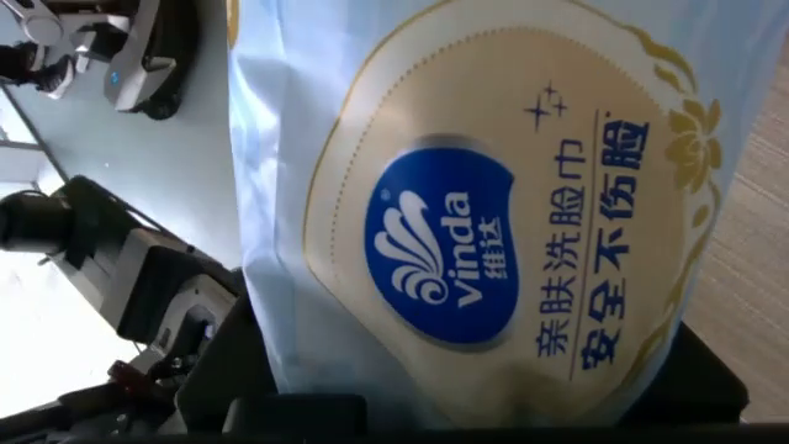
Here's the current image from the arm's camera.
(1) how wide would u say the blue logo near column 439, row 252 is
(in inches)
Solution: My estimate is 0.9 inches.
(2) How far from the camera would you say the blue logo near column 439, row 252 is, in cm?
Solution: Its depth is about 6.3 centimeters.
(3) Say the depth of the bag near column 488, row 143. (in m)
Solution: 0.059 meters.
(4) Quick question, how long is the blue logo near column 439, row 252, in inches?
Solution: I'd put the blue logo near column 439, row 252 at 1.2 inches.
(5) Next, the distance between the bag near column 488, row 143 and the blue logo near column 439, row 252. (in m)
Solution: The distance is about 0.018 meters.
